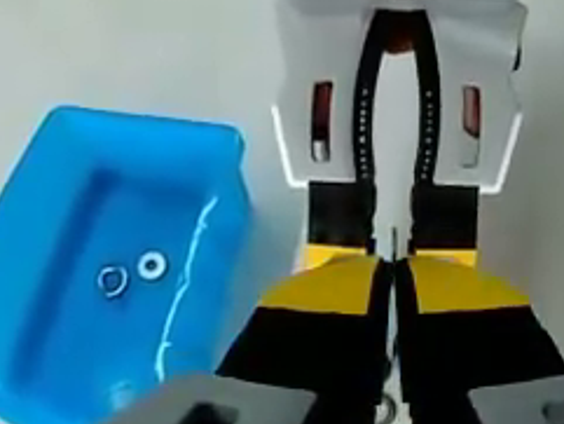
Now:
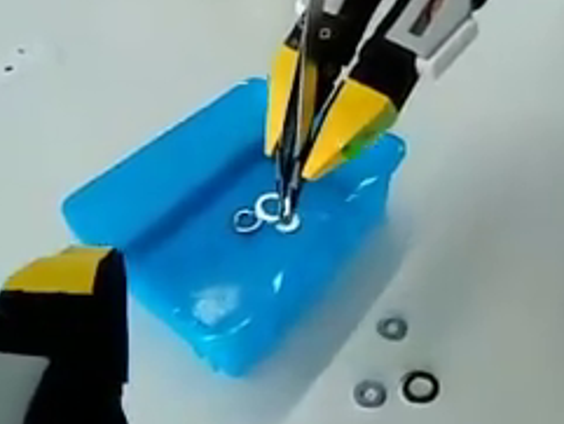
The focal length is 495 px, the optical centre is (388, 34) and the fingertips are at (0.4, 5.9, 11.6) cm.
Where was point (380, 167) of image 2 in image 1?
[223, 168]
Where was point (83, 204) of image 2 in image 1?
out of view
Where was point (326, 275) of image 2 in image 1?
[208, 322]
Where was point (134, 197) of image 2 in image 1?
out of view
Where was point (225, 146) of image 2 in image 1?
[64, 195]
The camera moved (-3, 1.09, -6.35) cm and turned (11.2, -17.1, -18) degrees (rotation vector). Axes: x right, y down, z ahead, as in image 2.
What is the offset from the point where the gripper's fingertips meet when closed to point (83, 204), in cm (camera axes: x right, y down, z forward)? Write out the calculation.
Same point in image 1: out of view, so can't triangulate
Estimated depth ≈ 21.2 cm
Right of the camera ≈ -16.0 cm
Down from the camera ≈ 8.9 cm
From the fingertips = (right, down, depth) - fingertips = (-16.0, 8.9, 21.2) - (0.4, 5.9, 11.6) = (-16.4, 3.0, 9.6) cm
If I closed now, would that point be between the fingertips? no
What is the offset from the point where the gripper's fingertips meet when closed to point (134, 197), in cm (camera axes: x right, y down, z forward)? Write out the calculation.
Same point in image 1: out of view, so can't triangulate
Estimated depth ≈ 24.5 cm
Right of the camera ≈ -14.5 cm
Down from the camera ≈ 9.3 cm
From the fingertips = (right, down, depth) - fingertips = (-14.5, 9.3, 24.5) - (0.4, 5.9, 11.6) = (-14.9, 3.4, 12.9) cm
If I closed now, would that point be between the fingertips? no
